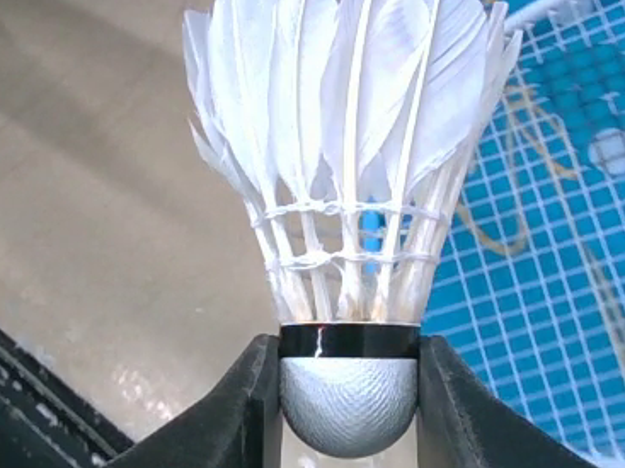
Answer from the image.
What is the distance between the camera and the spot at [203, 322]?
A: 212 mm
B: 135 mm
C: 86 mm
D: 333 mm
D
Of the spot at [263, 409] and the spot at [315, 346], is the latter farther from the camera?
A: No
B: Yes
B
Give an estimate of the distance between the spot at [334, 235] and the spot at [203, 322].
A: 303 mm
B: 215 mm
B
Distance, the spot at [292, 262] to the spot at [201, 97]?
A: 34 mm
B: 17 mm
C: 8 mm
A
